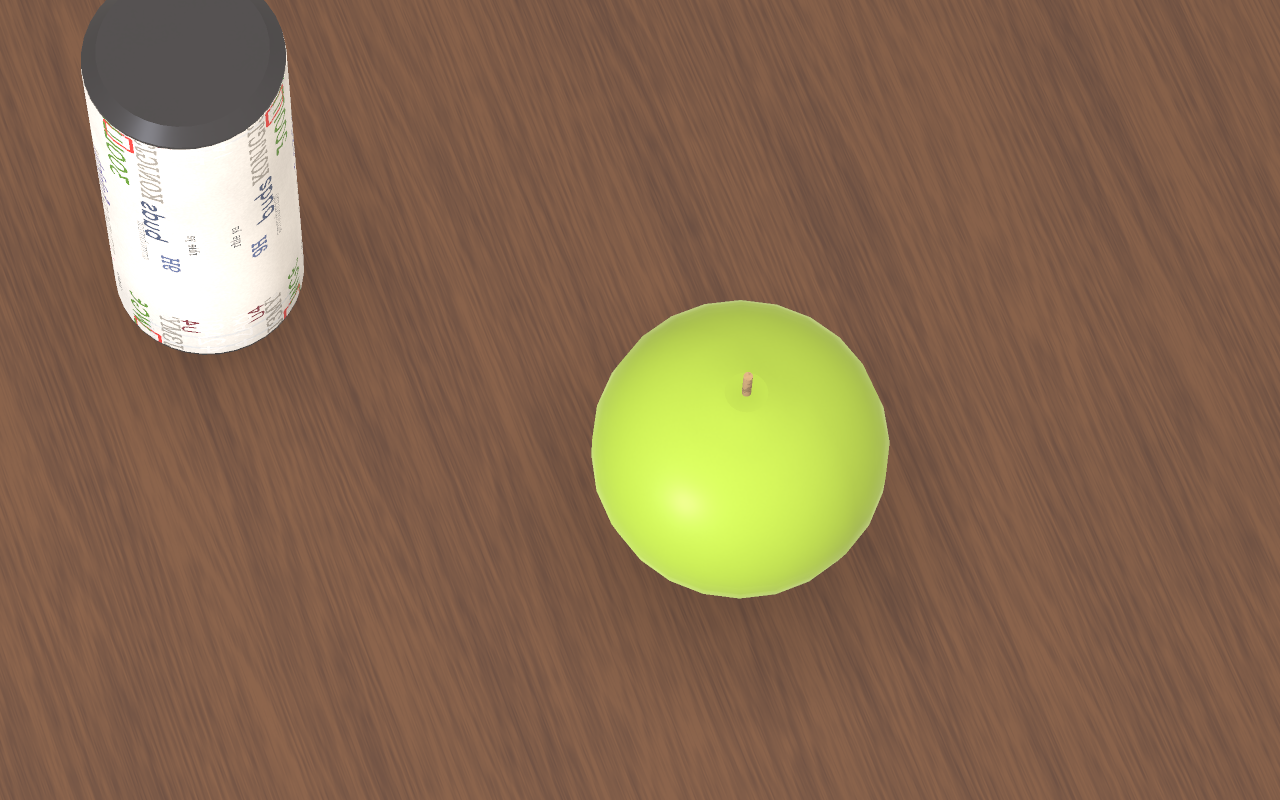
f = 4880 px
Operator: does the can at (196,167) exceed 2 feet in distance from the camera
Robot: yep
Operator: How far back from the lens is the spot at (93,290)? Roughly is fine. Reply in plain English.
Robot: 5 feet, roughly.
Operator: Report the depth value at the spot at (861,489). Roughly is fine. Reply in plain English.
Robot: Maybe 4 feet.
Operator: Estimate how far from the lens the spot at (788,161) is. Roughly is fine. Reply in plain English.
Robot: Estimated at 5 feet.
